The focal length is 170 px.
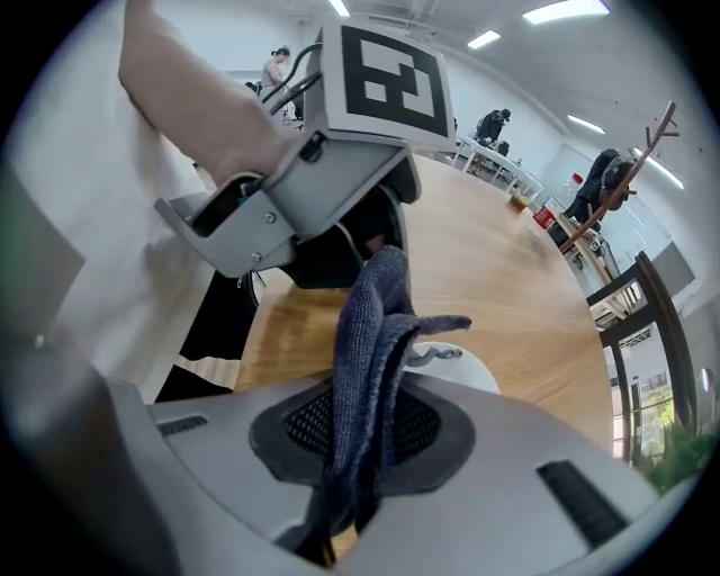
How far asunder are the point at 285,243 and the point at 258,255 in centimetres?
1.9

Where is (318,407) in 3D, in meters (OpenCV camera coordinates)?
(-0.017, 0.047, 0.057)

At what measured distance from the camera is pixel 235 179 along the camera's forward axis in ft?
0.263

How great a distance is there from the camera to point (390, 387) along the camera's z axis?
6.4cm

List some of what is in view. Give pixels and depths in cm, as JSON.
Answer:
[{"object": "dark blue cloth", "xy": [377, 338], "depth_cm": 7.0}, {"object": "plate", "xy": [462, 367], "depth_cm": 13.8}]

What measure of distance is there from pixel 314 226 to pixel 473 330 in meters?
0.188

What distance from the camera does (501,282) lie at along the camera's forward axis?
218 millimetres

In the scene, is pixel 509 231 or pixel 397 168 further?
pixel 509 231

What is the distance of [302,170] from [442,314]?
176 millimetres

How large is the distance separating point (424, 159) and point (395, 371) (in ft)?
2.146

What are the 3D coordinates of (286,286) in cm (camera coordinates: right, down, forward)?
(-7.6, 0.0, 16.1)

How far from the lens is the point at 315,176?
7.1 cm

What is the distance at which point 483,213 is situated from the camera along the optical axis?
0.339 m

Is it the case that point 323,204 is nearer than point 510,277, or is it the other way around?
point 323,204

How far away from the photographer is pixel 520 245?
0.302m

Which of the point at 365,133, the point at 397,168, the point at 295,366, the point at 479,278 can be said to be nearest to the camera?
the point at 365,133

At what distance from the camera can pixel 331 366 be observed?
13.0cm

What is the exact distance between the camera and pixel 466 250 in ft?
0.792
